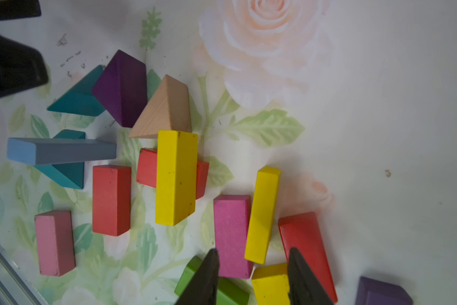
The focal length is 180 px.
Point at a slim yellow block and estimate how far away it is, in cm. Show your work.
Location: (262, 215)
Edges: (251, 213), (274, 217)
Size in the image = √((274 − 251)² + (217 − 213)²) = 23 px
Physical size ≈ 1.7 cm
Distance = focal length × physical size / size in the image = 180 × 1.7 / 23 = 13.3 cm
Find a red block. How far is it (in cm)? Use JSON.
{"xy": [307, 240], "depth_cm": 13.8}
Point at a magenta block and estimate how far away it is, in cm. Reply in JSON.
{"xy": [232, 235], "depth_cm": 15.0}
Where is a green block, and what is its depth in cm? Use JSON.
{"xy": [233, 292], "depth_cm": 15.8}
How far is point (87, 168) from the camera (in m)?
0.196
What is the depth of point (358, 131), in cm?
14.0
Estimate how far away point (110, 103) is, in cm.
15.1
